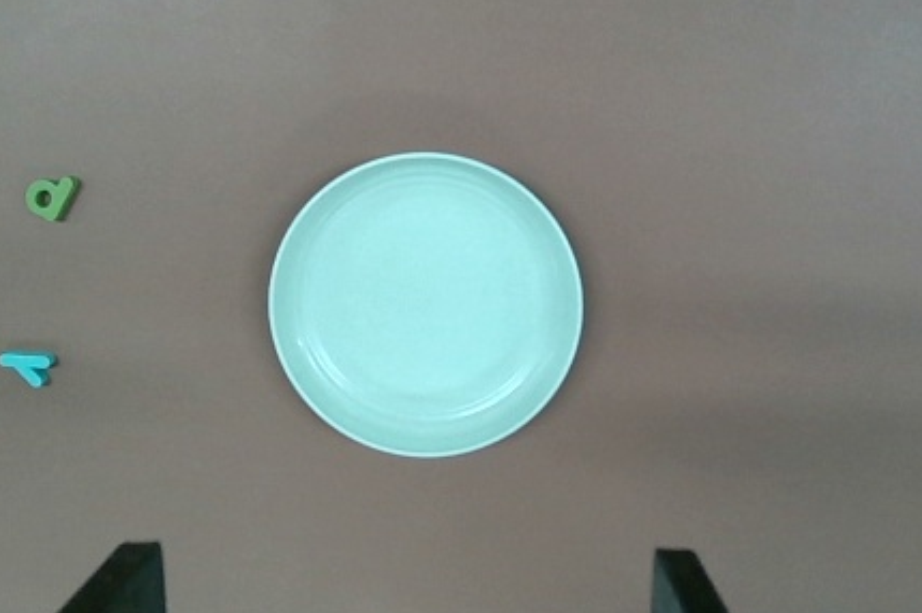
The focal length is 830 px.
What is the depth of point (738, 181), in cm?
53.2
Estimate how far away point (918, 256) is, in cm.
54.0
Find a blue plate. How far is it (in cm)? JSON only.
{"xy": [425, 281], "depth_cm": 54.1}
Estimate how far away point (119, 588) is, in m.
0.131
